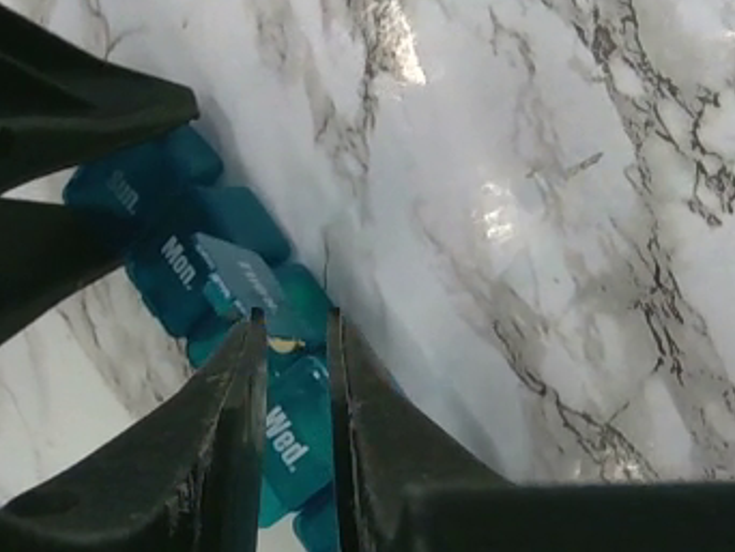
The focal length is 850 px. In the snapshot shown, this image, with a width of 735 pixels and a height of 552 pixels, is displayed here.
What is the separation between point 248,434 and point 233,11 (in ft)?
0.545

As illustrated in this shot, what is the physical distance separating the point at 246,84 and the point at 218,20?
22 mm

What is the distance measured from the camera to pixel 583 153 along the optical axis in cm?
19.6

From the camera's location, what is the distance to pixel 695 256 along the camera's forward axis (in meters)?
0.187

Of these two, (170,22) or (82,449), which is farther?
(82,449)

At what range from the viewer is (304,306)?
224 millimetres

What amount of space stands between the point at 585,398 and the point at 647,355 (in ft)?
0.060

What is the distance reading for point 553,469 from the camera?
21.0 centimetres

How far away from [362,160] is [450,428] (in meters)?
0.074

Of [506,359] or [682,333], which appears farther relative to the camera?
[506,359]

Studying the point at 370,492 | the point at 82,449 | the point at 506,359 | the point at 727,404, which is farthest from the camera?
the point at 82,449

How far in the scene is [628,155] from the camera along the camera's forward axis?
0.191 meters

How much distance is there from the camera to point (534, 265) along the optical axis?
0.206m

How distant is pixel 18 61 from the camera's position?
0.653 feet

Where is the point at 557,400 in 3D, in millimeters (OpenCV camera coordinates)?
(46, 30, 207)

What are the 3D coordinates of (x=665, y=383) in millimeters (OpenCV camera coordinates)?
(67, 24, 194)

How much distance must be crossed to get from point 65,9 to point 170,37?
0.050m

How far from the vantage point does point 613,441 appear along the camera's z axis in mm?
201

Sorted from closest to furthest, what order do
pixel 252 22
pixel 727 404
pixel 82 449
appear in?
pixel 727 404, pixel 252 22, pixel 82 449

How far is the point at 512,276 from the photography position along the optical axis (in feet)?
0.685

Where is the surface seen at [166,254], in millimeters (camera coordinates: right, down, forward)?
(-56, -6, 232)

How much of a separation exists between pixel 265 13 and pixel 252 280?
0.080 metres

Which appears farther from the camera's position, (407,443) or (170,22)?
(170,22)
